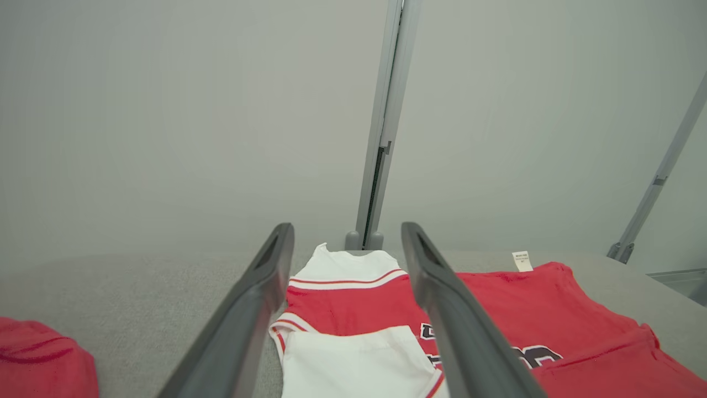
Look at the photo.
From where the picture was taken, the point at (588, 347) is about 28.1 centimeters away.
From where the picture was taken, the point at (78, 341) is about 22.8 centimeters away.
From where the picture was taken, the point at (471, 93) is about 68.6 centimeters away.
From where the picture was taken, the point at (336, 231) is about 76.5 centimeters away.
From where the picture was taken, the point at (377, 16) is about 57.8 centimeters away.
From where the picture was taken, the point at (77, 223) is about 60.6 centimeters away.
